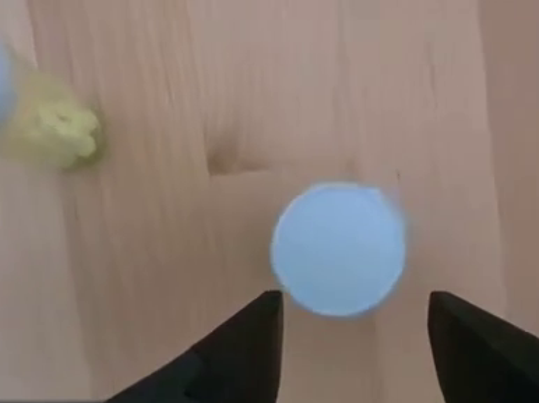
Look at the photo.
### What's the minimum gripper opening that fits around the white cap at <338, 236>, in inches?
Around 1.0 in across.

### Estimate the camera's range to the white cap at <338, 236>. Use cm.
Close to 8.3 cm.

